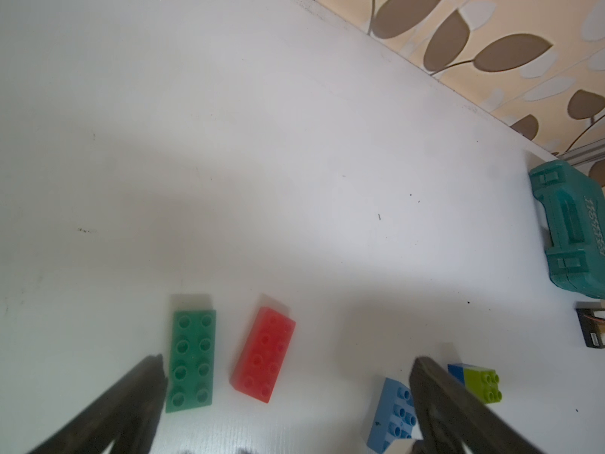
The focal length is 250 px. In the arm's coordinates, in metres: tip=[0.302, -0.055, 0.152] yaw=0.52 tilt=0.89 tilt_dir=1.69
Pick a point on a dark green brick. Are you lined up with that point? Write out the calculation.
Dark green brick: at (191, 359)
Going straight down, the gripper lands at: (216, 341)
Gap right in the picture ≈ -0.021 m
Gap up in the picture ≈ -0.010 m
Picture right, in the arm's axes = (cos(yaw), sin(yaw)) = (cos(0.52), sin(0.52)) = (0.868, 0.497)
Picture up, in the arm's axes = (-sin(yaw), cos(yaw)) = (-0.497, 0.868)
Move = gap right × picture right + gap up × picture up = -0.021 × (0.868, 0.497) + (-0.010) × (-0.497, 0.868) = (-0.013, -0.019) m
Goal = tip + move = (0.302, -0.055) + (-0.013, -0.019) = (0.289, -0.074) m
Distance to move = √((-0.013)² + (-0.019)²) = 0.023 m
Lined up (within 0.02 m)? 0.023 ≥ 0.02, so no
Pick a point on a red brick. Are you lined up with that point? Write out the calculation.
Red brick: at (264, 354)
Going straight down, the gripper lands at: (216, 341)
Gap right in the picture ≈ 0.036 m
Gap up in the picture ≈ -0.009 m
Picture right, in the arm's axes = (cos(yaw), sin(yaw)) = (cos(0.52), sin(0.52)) = (0.868, 0.497)
Picture up, in the arm's axes = (-sin(yaw), cos(yaw)) = (-0.497, 0.868)
Move = gap right × picture right + gap up × picture up = 0.036 × (0.868, 0.497) + (-0.009) × (-0.497, 0.868) = (0.036, 0.010) m
Goal = tip + move = (0.302, -0.055) + (0.036, 0.010) = (0.338, -0.045) m
Distance to move = √(0.036² + 0.010²) = 0.037 m
Lined up (within 0.02 m)? 0.037 ≥ 0.02, so no
